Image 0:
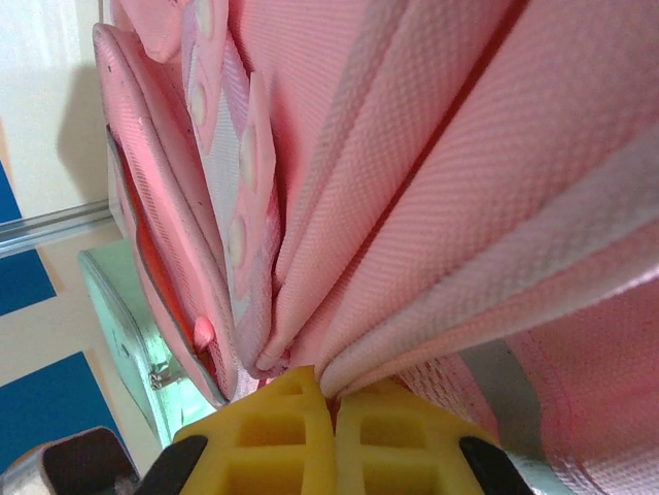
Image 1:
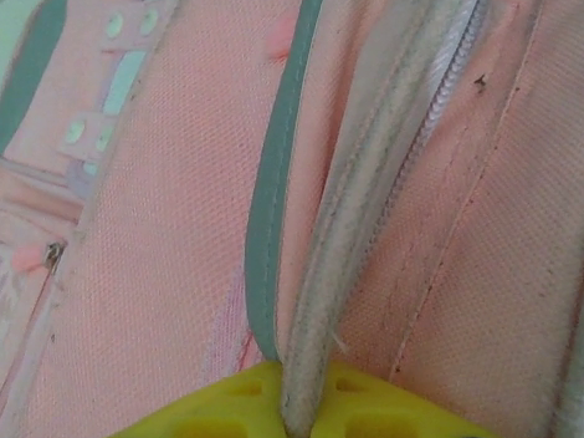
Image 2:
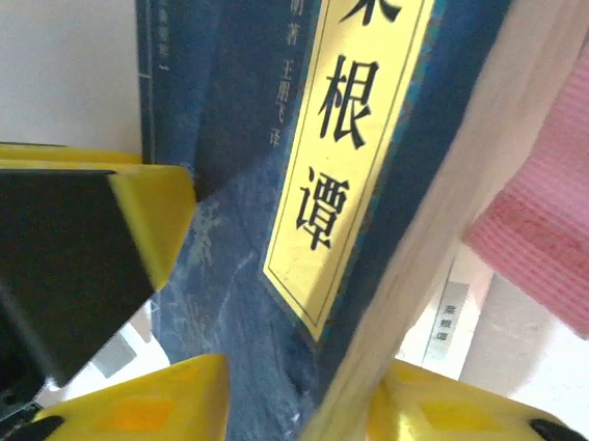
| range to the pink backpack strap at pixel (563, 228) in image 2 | 102 millimeters |
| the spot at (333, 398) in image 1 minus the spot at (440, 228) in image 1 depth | -23 millimeters |
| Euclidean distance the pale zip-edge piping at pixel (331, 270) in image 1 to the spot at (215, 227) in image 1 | 60 millimeters |
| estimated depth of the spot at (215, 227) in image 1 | 130 millimeters |
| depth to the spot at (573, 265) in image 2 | 103 millimeters |
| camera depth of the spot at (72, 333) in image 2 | 99 millimeters |
